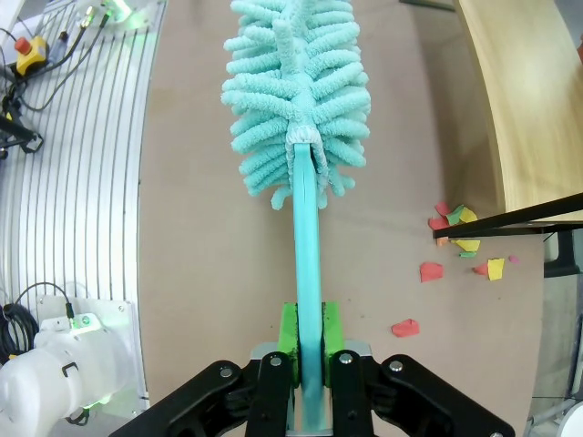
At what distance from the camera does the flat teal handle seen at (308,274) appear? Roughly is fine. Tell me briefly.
Close to 0.13 meters.
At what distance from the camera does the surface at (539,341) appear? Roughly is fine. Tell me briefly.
Close to 0.39 meters.
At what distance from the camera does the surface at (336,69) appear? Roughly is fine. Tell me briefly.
Close to 0.13 meters.
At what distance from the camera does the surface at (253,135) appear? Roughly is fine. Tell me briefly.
Close to 0.13 meters.
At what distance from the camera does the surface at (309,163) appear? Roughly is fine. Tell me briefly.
Close to 0.13 meters.
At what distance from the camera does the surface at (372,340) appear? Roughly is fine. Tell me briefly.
Close to 0.40 meters.
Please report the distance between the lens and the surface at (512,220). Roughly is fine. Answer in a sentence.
I'd say 0.24 meters.
